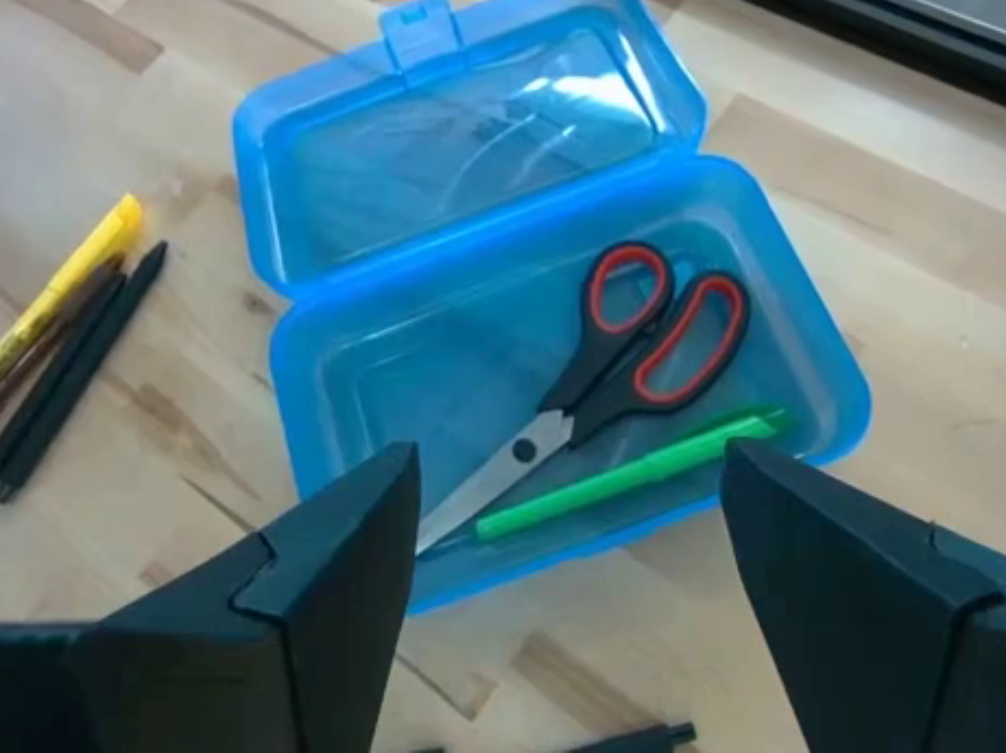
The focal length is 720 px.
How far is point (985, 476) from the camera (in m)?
0.279
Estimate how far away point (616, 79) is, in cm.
36.5
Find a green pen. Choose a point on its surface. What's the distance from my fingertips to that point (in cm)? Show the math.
Where the fingertips would meet: pixel (591, 479), depth ≈ 10.9 cm
Green pen: pixel (631, 474), depth ≈ 28.8 cm
Forward = object depth − fingertip depth = 28.8 − 10.9 = 17.9 cm
Right of the fingertips ≈ 3.4 cm
Down from the fingertips ≈ 2.9 cm
Distance = √(forward² + right² + down²) = √(17.9² + 3.4² + 2.9²) = 18.4 cm
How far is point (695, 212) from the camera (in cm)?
32.5
